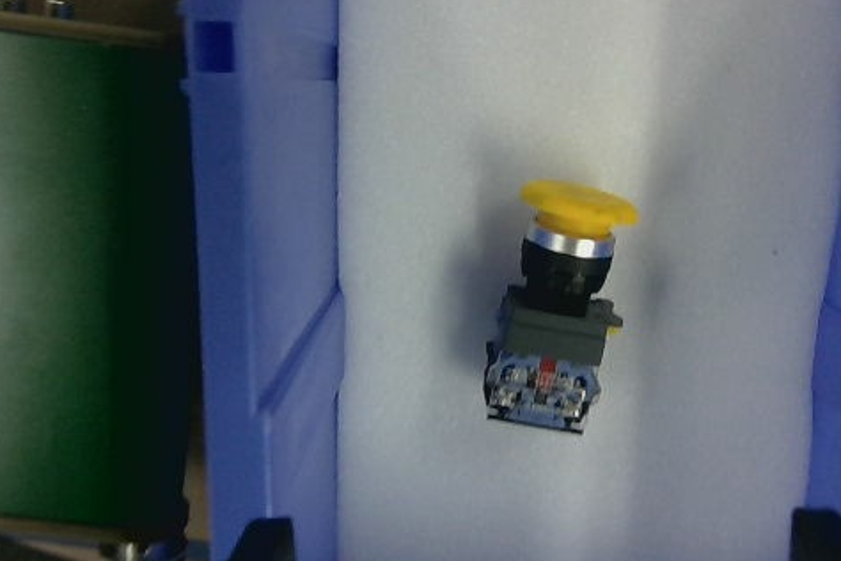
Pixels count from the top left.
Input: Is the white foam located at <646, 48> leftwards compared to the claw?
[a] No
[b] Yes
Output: [a] No
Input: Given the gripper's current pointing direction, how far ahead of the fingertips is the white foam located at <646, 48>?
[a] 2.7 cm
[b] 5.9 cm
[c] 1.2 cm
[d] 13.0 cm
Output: [d] 13.0 cm
